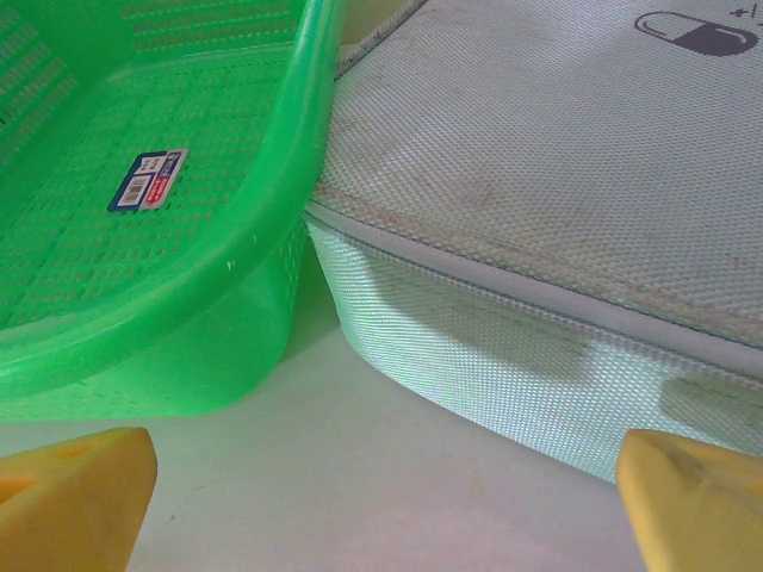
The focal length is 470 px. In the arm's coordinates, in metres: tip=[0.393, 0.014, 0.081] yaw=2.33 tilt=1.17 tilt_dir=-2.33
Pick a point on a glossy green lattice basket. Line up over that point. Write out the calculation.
Glossy green lattice basket: at (239, 274)
Where the gripper would land: (411, 534)
Offset right in the picture: about -0.027 m
Offset up in the picture: about 0.028 m
Picture right, in the arm's axes = (cos(yaw), sin(yaw)) = (cos(2.33), sin(2.33)) = (-0.688, 0.725)
Picture up, in the arm's axes = (-sin(yaw), cos(yaw)) = (-0.725, -0.688)
Move = offset right * picture right + offset up * picture up = -0.027 * (-0.688, 0.725) + 0.028 * (-0.725, -0.688) = (-0.002, -0.039) m
Target = tip + move = (0.393, 0.014) + (-0.002, -0.039) = (0.391, -0.025) m
Distance to move = sqrt((-0.002)^2 + (-0.039)^2) = 0.039 m
Already lined up (within 0.02 m)? 0.039 >= 0.02, so no
